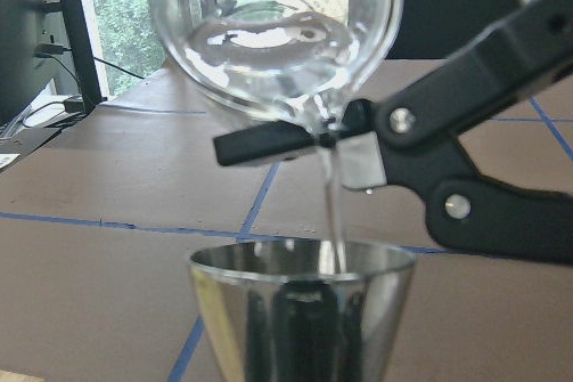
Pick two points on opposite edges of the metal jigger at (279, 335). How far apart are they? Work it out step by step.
Physical span ≈ 7.1 cm
Edges: (207, 335), (394, 335)
Apparent span = 394 − 207 = 187 px
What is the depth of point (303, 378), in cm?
19.5
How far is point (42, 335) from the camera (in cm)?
46.3
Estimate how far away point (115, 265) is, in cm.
55.4
